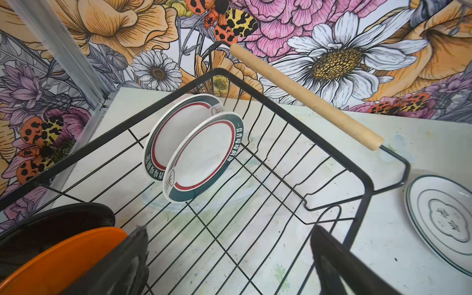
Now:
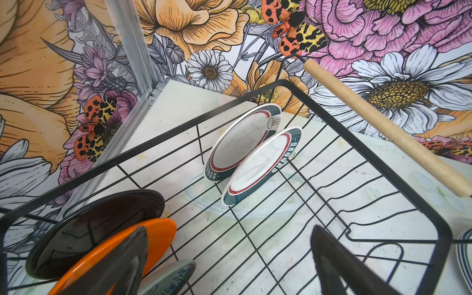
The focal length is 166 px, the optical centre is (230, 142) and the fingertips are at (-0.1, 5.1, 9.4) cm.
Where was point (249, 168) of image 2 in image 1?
[195, 161]
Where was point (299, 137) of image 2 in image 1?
[240, 121]
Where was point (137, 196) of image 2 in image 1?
[74, 211]
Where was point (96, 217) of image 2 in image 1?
[32, 239]
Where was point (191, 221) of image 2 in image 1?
[148, 224]
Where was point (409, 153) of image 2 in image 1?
[329, 119]
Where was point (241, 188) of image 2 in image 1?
[196, 182]
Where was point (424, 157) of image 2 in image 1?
[339, 120]
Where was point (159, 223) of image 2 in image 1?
[98, 232]
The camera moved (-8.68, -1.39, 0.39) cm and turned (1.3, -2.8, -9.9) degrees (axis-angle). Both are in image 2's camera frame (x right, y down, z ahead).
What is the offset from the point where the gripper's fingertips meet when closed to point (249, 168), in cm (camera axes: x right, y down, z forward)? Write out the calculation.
Same point in image 1: (195, 161)
Lens distortion: small
Corrected for the turn = (195, 161) rotated by (-1.3, 2.8, 9.9) degrees = (200, 159)
Shift in x = 200 - 249 = -49 px
Pixels from centre = 200 - 230 = -30 px
Depth = (focal length × move right - pixels from centre × move ahead) / shift = (166 × (-8.68) - (-30) × 0.39) / (-49) = (-1440.88 - (-11.7)) / (-49) = -1429.18 / (-49) = 29.2 cm
Right of the camera ≈ 3.5 cm
Down from the camera ≈ 4.3 cm
Offset = (right, down, depth) - fingertips = (3.5, 4.3, 29.2) - (-0.1, 5.1, 9.4) = (3.6, -0.8, 19.8) cm
Between the fingers? no
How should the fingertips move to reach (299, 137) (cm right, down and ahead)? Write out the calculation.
Same point in image 1: (240, 121)
Lens distortion: small
Corrected for the turn = (240, 121) rotated by (-1.3, 2.8, 9.9) degrees = (251, 127)
Shift in x = 251 - 299 = -48 px
Pixels from centre = 251 - 230 = 21 px
Depth = (focal length × move right - pixels from centre × move ahead) / shift = (166 × (-8.68) - 21 × 0.39) / (-48) = (-1440.88 - 8.19) / (-48) = -1449.07 / (-48) = 30.2 cm
Right of the camera = (x - centre x) × depth / focal length = (299 - 230) × 30.2 / 166 = 12.6 cm
Down from the camera = (y - centre y) × depth / focal length = (137 - 142) × 30.2 / 166 = -0.9 cm
Offset = (right, down, depth) - fingertips = (12.6, -0.9, 30.2) - (-0.1, 5.1, 9.4) = (12.7, -6.0, 20.8) cm
Between the fingers? no
